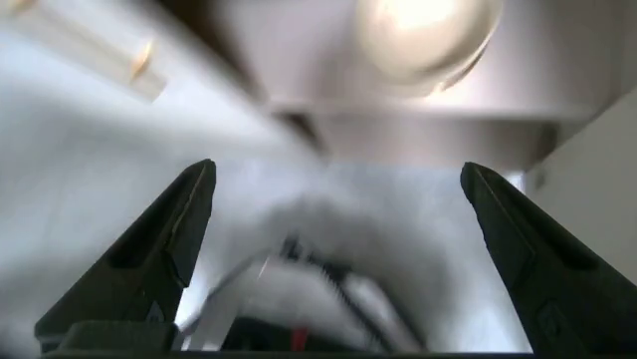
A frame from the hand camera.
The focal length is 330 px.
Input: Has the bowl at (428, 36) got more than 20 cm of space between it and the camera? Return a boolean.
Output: True
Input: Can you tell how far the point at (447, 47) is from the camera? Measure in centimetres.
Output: 35.0 cm
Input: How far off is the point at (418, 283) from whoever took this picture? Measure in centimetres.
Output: 72.4 cm
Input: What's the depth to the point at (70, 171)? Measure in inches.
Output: 26.2 in
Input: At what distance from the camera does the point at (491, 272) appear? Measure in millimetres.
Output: 678 mm
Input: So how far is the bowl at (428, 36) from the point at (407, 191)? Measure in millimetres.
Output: 474 mm
